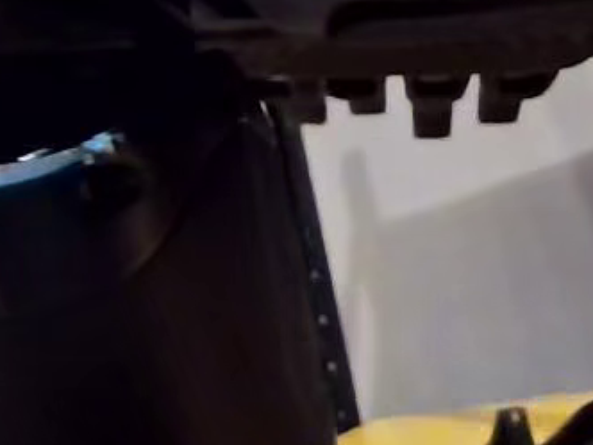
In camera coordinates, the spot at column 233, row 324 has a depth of 6.5 cm.
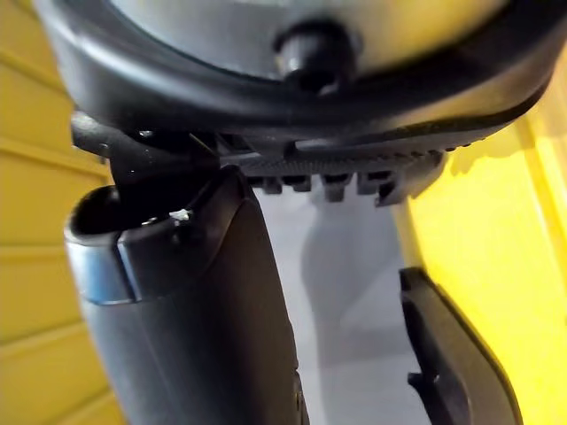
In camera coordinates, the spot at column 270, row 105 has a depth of 6.1 cm.
